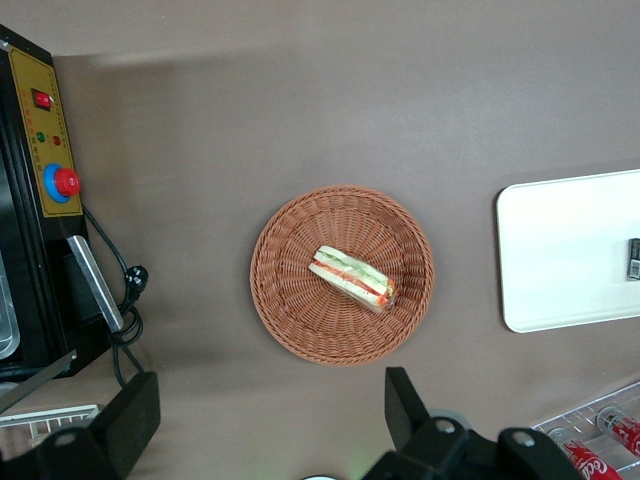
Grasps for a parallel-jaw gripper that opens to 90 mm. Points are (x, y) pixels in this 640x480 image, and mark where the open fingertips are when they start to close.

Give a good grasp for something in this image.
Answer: [[356, 304], [378, 266]]

